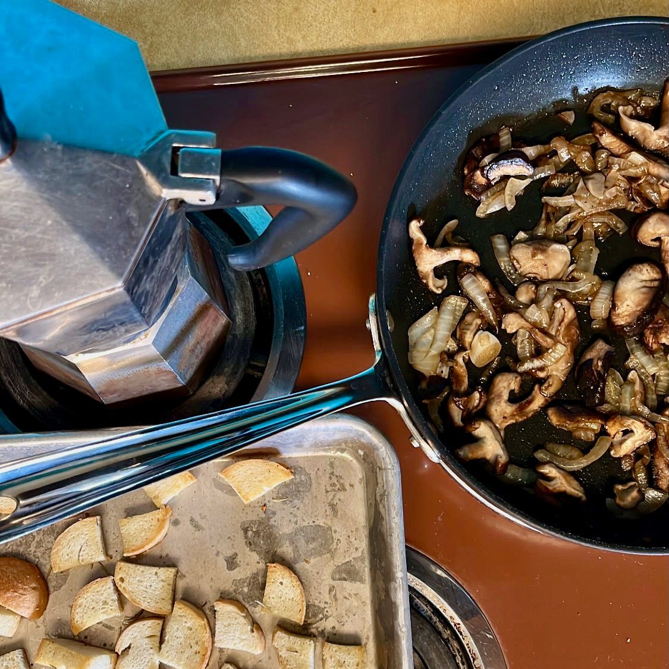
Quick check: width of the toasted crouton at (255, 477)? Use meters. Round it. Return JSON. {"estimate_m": 0.02}
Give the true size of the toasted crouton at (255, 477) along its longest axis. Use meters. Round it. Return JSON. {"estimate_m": 0.04}
